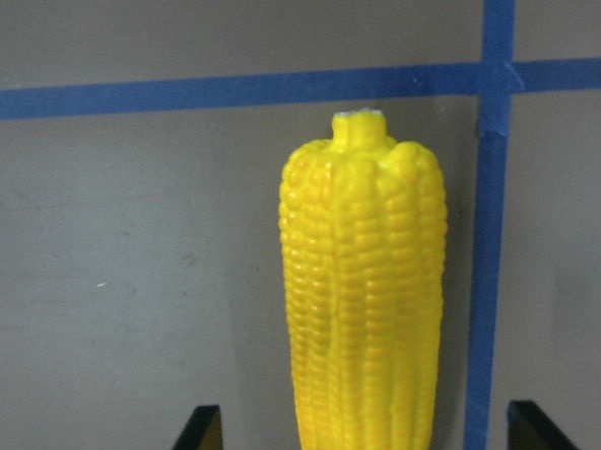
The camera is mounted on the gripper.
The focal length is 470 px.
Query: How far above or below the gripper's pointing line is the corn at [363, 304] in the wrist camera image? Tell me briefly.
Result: You need 4.5 cm up.
